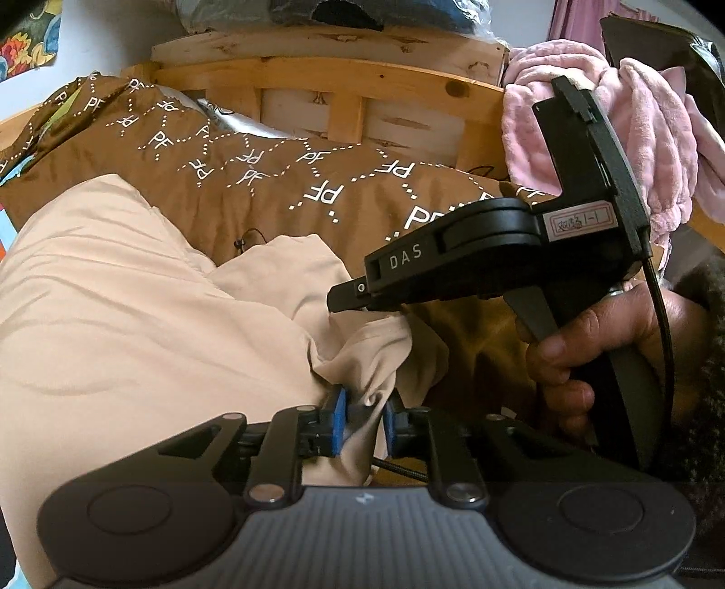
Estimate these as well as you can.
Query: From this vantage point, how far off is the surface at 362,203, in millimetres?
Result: Around 293 millimetres.
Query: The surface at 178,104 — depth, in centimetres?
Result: 38.3 centimetres, roughly.
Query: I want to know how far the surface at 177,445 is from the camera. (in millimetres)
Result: 76 millimetres.
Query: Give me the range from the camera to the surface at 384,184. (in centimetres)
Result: It's roughly 29.9 centimetres from the lens.
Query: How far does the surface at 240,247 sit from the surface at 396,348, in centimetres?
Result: It's about 20.3 centimetres.
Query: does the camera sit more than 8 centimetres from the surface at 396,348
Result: yes
